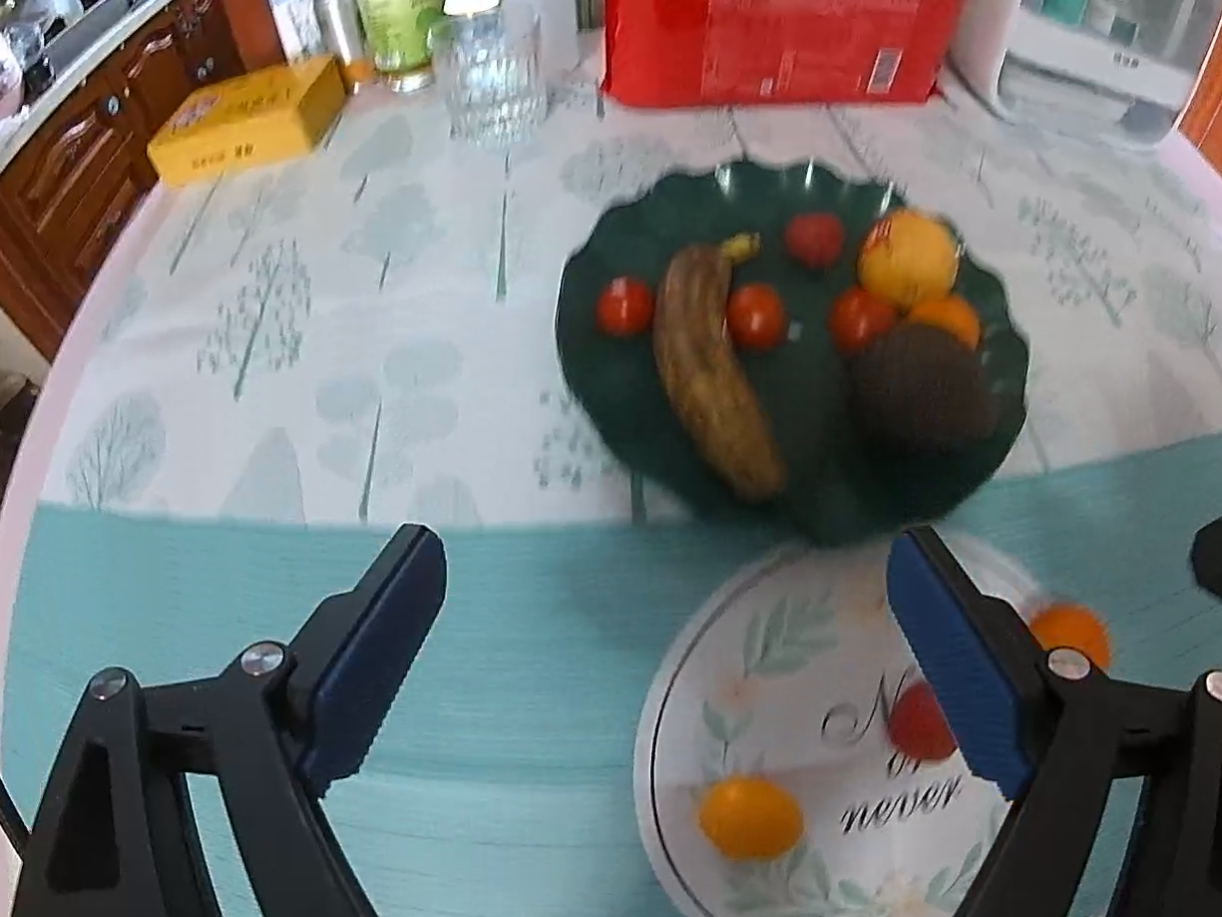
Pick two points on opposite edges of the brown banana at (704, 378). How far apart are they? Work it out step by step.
Physical span ≈ 3.6 cm
Endpoints: (662, 390), (743, 369)
Span in the image = √((743 - 662)² + (390 - 369)²) = 84 px
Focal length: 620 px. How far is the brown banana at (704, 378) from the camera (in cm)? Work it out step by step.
Distance = focal length × physical span / span in the image = 620 × 3.6 / 84 = 26.6 cm
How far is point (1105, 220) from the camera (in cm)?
39.0
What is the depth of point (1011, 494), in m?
0.262
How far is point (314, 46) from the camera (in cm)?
47.7
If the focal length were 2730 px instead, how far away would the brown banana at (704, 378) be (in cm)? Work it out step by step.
Distance = focal length × physical span / span in the image = 2730 × 3.6 / 84 = 117.0 cm
